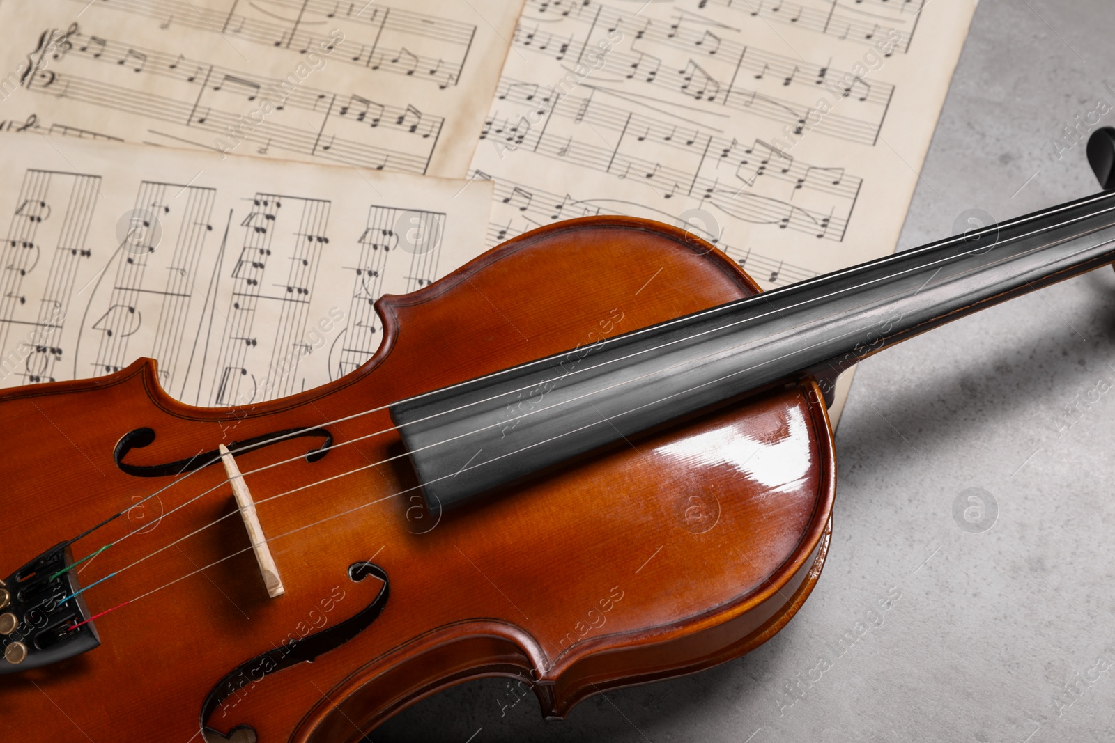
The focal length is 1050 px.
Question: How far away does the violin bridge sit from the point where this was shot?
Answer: Around 0.264 m.

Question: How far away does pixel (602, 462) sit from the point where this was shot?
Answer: Around 0.291 m.

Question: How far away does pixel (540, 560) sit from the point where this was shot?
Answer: Around 0.281 m.

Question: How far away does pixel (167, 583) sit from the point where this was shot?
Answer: Around 0.266 m.

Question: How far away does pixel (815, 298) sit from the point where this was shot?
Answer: Around 0.298 m.

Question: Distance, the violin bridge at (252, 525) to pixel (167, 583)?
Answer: Around 0.027 m.

